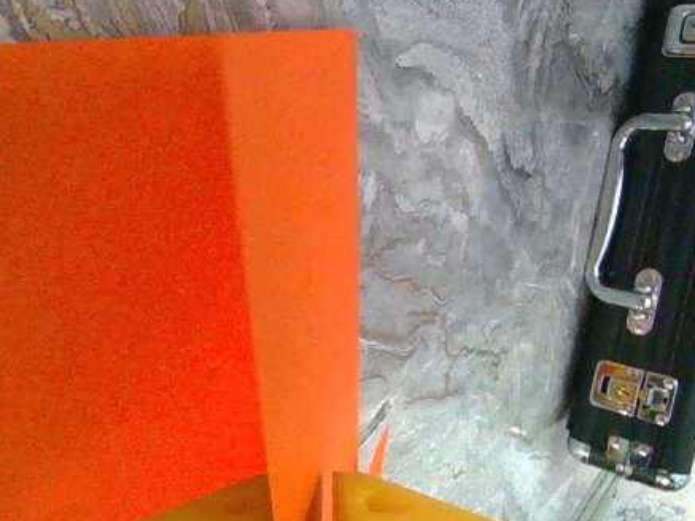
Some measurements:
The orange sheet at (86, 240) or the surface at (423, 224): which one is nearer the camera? the orange sheet at (86, 240)
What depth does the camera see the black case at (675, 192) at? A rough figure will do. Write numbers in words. fourteen inches
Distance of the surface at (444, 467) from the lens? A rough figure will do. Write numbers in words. ten inches
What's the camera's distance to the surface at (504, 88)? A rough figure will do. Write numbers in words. nine inches
